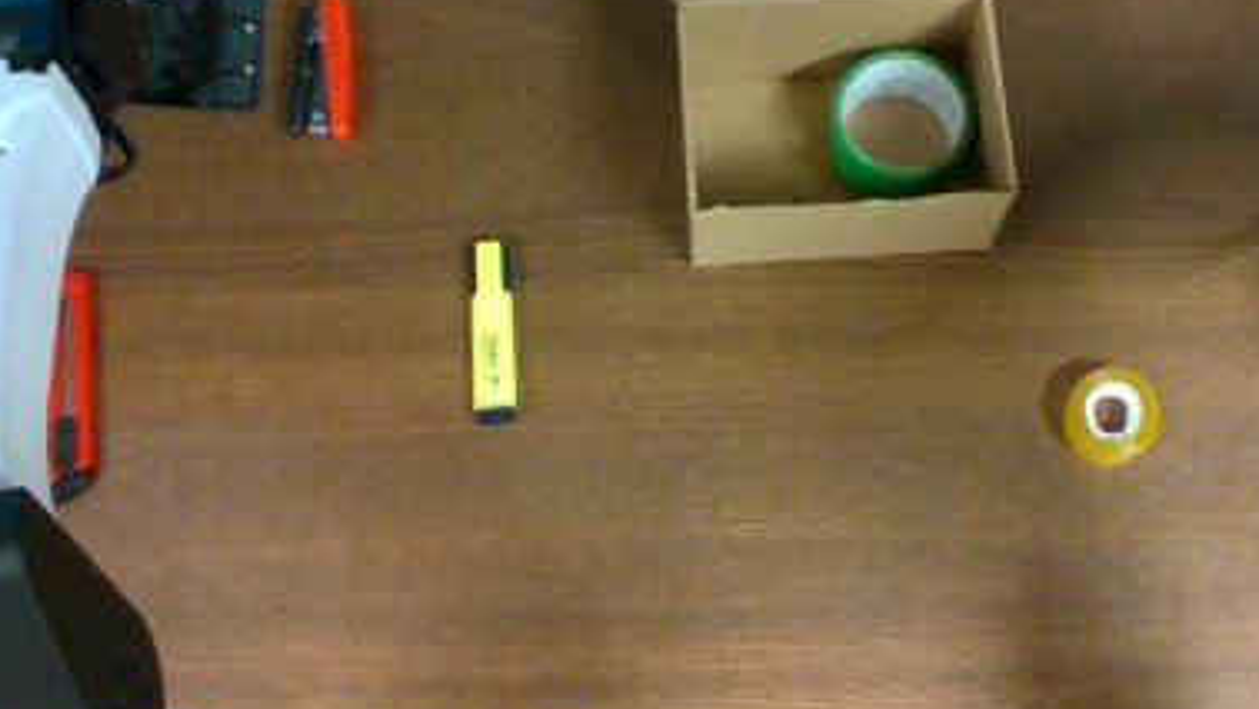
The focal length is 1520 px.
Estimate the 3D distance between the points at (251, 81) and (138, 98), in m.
0.056
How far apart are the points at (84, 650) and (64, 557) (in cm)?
2.9
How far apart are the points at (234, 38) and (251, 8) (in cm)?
1.8
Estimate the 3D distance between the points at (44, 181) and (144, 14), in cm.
17.8
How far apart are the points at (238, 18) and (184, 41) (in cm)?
3.7
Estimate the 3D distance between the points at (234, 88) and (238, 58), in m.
0.015
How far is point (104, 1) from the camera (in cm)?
58.6
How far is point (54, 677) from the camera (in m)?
0.436
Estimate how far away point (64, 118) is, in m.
0.544
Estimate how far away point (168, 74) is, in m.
0.742
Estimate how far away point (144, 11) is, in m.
0.692
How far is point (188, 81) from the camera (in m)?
0.744
